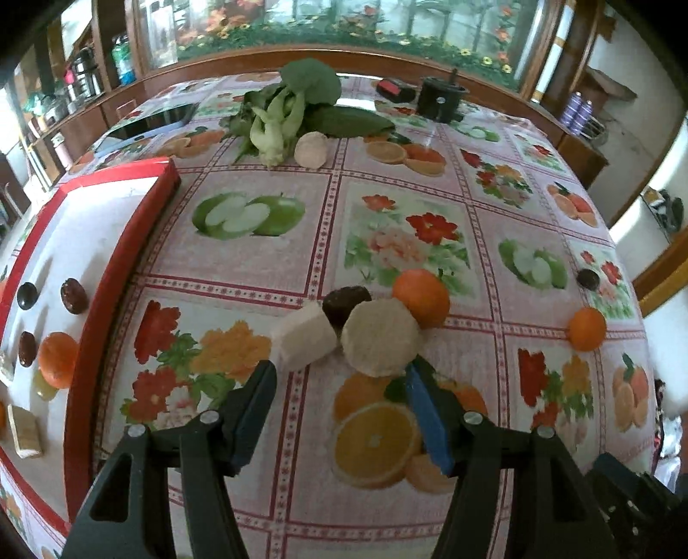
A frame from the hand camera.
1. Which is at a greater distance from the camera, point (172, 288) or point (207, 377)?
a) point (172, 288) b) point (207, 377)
a
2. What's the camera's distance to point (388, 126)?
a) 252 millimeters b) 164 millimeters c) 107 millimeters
a
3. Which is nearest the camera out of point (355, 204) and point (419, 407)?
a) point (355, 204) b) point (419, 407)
b
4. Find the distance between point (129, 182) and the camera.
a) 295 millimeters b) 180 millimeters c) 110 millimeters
b
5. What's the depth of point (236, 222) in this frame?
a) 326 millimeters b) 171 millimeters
b
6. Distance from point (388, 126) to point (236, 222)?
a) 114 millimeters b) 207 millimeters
b
